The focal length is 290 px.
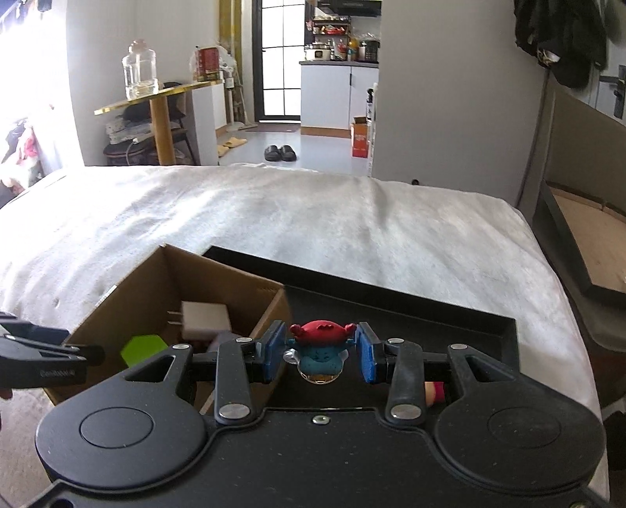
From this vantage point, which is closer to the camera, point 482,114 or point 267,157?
point 482,114

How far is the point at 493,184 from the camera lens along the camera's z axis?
138.5cm

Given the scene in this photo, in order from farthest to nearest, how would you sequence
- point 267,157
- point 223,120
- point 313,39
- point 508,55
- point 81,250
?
point 223,120, point 313,39, point 267,157, point 508,55, point 81,250

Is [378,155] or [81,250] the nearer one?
[81,250]

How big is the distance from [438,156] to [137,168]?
138.5 cm

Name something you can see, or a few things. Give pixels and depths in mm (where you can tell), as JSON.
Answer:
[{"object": "cardboard box", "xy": [156, 281], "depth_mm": 267}, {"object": "dark open case", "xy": [579, 242]}, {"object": "glass jar", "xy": [140, 70]}, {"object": "red cap", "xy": [319, 348], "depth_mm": 120}, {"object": "black tray", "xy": [450, 317], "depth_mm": 302}]

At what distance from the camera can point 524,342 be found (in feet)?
0.929

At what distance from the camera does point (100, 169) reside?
2.674 ft

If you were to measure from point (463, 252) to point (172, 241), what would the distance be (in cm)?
48.6

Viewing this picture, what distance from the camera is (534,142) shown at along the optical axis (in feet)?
3.817

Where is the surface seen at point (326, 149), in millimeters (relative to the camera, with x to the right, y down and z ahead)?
(48, -875, 2279)

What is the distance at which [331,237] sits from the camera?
475mm

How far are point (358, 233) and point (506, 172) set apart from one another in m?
1.342

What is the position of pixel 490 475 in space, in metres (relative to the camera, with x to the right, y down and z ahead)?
(0.029, 0.038, 0.033)

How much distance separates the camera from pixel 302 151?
2.229 meters

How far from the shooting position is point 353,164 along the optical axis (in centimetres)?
200.1

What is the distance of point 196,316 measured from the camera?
247 mm

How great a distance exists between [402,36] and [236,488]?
1556mm
